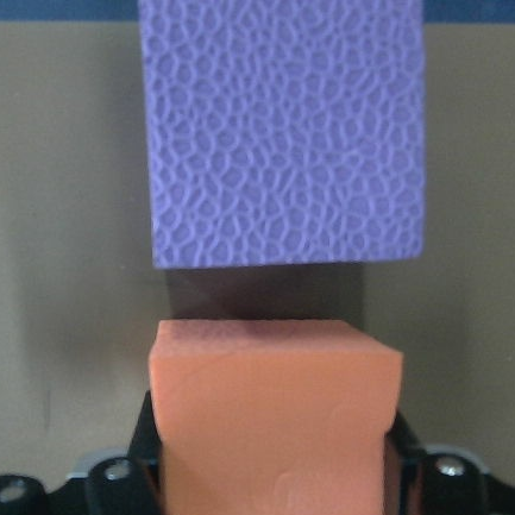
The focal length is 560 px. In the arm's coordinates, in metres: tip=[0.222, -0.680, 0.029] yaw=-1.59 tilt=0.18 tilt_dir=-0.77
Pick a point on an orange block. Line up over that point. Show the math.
Orange block: pixel (270, 440)
Where the gripper would land: (267, 418)
Gap right in the image ≈ -0.005 m
Gap up in the image ≈ 0.005 m, ignoring height (the point only appears below the landing spot because of the viewpoint)
Image right, in the arm's axes = (cos(yaw), sin(yaw)) = (cos(-1.59), sin(-1.59)) = (-0.019, -1.000)
Image up, in the arm's axes = (-sin(yaw), cos(yaw)) = (1.000, -0.019)
Move = gap right × image right + gap up × image up = -0.005 × (-0.019, -1.000) + 0.005 × (1.000, -0.019) = (0.005, 0.005) m
New position = tip + move = (0.222, -0.680) + (0.005, 0.005) = (0.227, -0.675) m
Distance to move = √(0.005² + 0.005²) = 0.007 m
Already lined up (within 0.02 m)? 0.007 < 0.02, so yes
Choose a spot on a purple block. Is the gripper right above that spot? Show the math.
Purple block: pixel (287, 132)
Where the gripper would land: (267, 418)
Gap right in the image ≈ -0.001 m
Gap up in the image ≈ 0.073 m
Image right, in the arm's axes = (cos(yaw), sin(yaw)) = (cos(-1.59), sin(-1.59)) = (-0.019, -1.000)
Image up, in the arm's axes = (-sin(yaw), cos(yaw)) = (1.000, -0.019)
Move = gap right × image right + gap up × image up = -0.001 × (-0.019, -1.000) + 0.073 × (1.000, -0.019) = (0.073, 0.000) m
New position = tip + move = (0.222, -0.680) + (0.073, 0.000) = (0.295, -0.680) m
Distance to move = √(0.073² + 0.000²) = 0.073 m
Lined up (within 0.02 m)? 0.073 ≥ 0.02, so no
